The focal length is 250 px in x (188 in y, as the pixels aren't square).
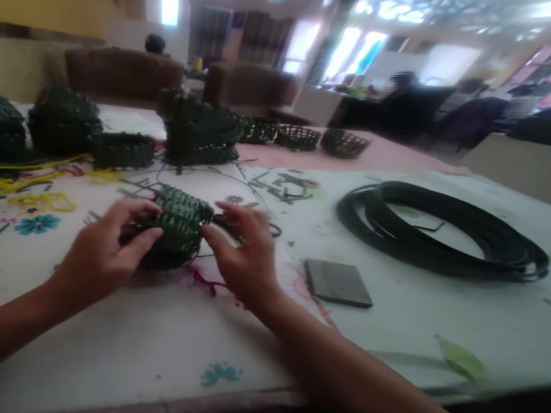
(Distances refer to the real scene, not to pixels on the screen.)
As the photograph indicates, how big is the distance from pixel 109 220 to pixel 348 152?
3.010ft

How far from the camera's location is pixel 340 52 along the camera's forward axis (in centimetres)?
538.3

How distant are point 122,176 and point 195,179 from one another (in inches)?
6.82

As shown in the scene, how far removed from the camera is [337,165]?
89.4 centimetres

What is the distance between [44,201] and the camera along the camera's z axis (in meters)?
0.36

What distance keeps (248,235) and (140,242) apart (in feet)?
0.37

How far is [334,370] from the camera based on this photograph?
0.872ft

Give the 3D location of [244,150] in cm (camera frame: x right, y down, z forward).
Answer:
(-10.8, -25.0, 83.7)

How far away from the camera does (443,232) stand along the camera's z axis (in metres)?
0.66

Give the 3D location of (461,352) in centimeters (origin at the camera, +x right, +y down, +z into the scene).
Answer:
(20.5, 22.4, 37.8)

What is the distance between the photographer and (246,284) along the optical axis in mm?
253

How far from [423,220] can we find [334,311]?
0.42m

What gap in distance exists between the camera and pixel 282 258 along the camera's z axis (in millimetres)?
421

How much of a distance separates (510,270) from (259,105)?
1676 mm

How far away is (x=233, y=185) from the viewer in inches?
23.44

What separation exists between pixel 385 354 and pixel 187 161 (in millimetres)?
575

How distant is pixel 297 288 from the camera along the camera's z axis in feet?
1.23

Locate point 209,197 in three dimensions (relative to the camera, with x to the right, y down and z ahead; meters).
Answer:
(-0.144, -0.024, 0.525)
